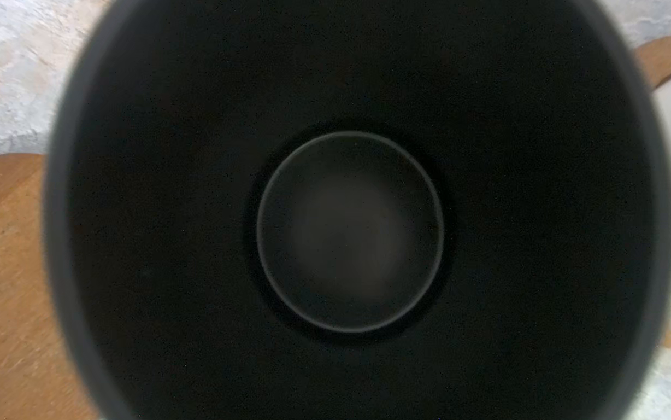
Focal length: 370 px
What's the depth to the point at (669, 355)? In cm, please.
15.3 cm.
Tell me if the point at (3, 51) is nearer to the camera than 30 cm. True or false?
True.
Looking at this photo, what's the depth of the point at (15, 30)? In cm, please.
16.0 cm.
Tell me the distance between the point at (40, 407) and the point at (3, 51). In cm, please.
13.9 cm.
